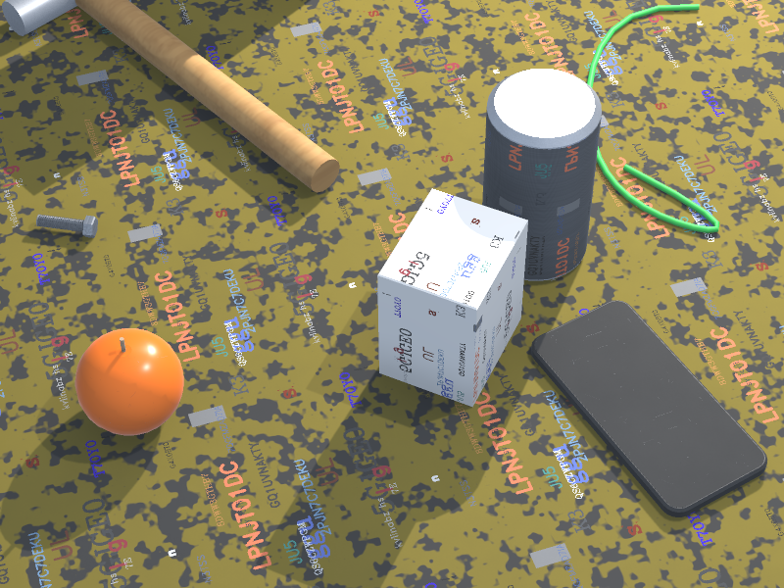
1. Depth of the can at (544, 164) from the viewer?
roughly 104.1 centimetres
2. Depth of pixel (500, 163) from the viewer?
roughly 105.7 centimetres
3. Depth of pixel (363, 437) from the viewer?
roughly 104.6 centimetres
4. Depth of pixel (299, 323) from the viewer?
roughly 110.2 centimetres
